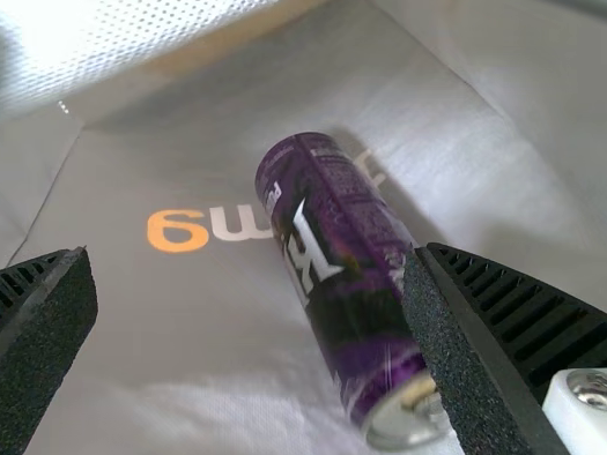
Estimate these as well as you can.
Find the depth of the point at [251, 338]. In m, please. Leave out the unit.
0.206
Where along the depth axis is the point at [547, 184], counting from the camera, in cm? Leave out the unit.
26.1
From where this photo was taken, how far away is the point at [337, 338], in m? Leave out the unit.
0.170
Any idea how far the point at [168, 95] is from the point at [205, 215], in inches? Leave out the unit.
7.0
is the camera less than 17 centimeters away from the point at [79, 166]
No.
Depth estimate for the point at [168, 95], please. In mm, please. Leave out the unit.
406
